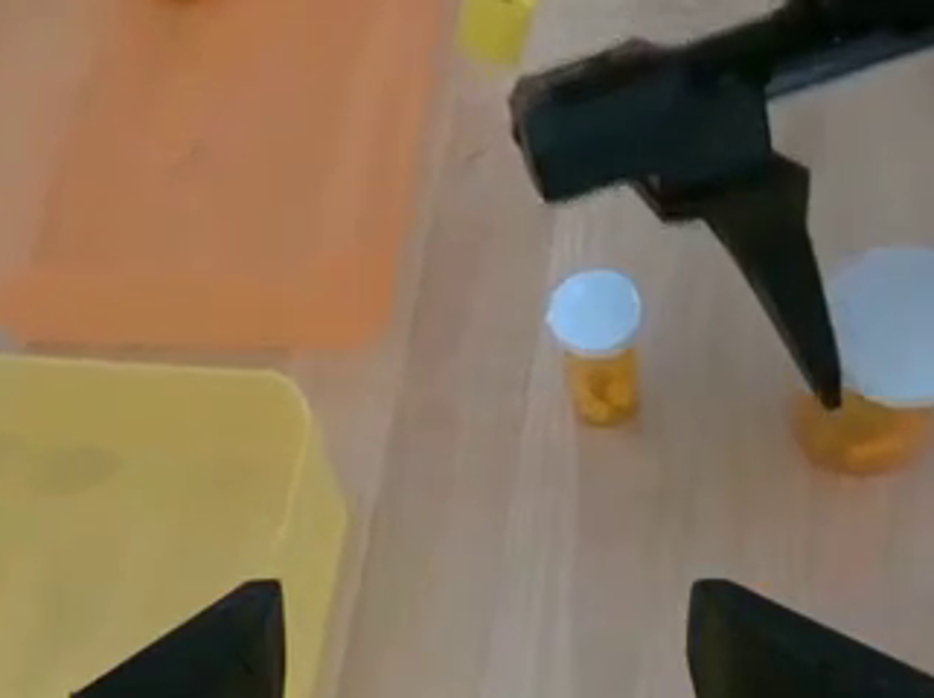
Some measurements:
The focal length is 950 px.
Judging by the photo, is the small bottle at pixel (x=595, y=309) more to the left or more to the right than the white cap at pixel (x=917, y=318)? Left.
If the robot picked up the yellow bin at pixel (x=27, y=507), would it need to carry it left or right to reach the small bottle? Right.
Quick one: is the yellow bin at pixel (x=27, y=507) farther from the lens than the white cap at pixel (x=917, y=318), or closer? Farther.
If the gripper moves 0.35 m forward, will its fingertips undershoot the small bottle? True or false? False.
